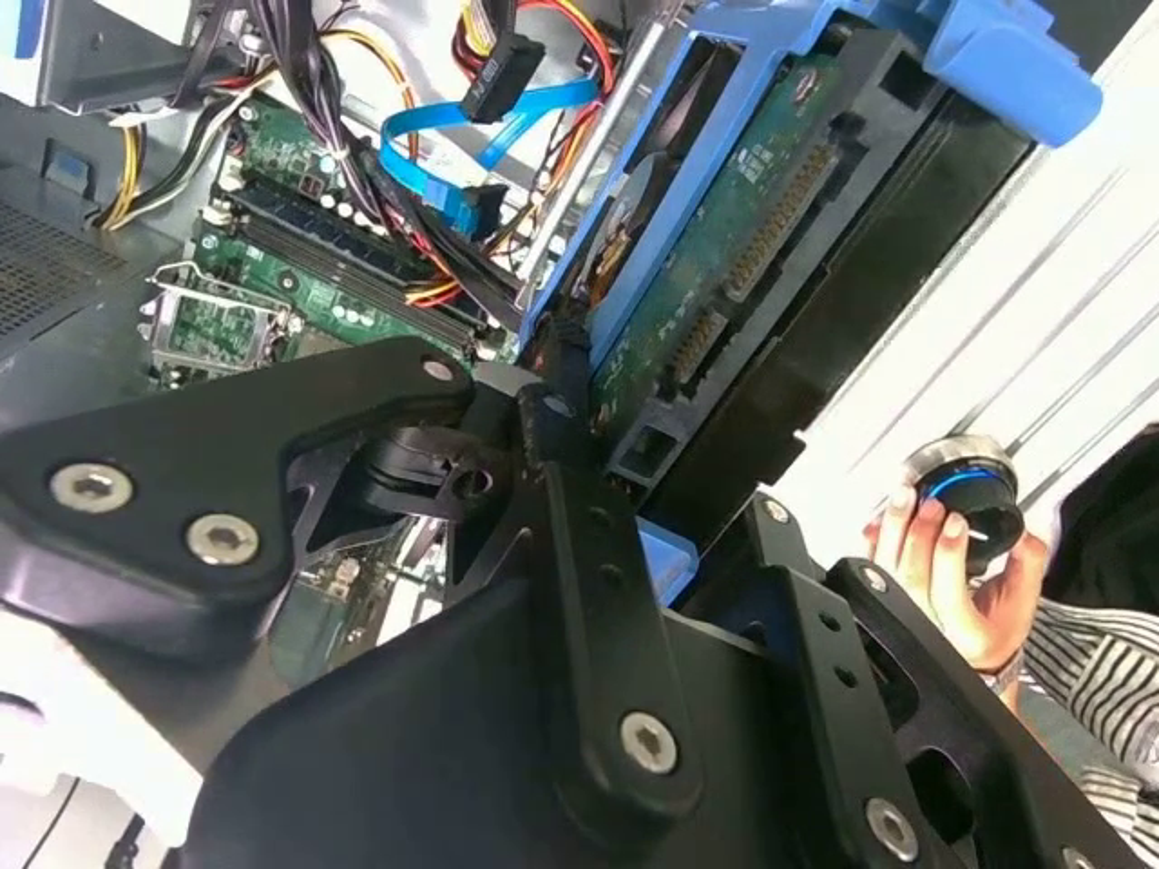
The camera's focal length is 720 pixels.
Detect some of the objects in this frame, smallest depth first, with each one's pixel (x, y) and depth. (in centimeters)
1. green motherboard: [748, 209], 10.6 cm
2. black cable bundle: [288, 28], 23.5 cm
3. black cable bundle: [187, 95], 27.2 cm
4. black cable bundle: [491, 286], 31.2 cm
5. black cable bundle: [185, 165], 35.2 cm
6. green motherboard: [285, 267], 38.2 cm

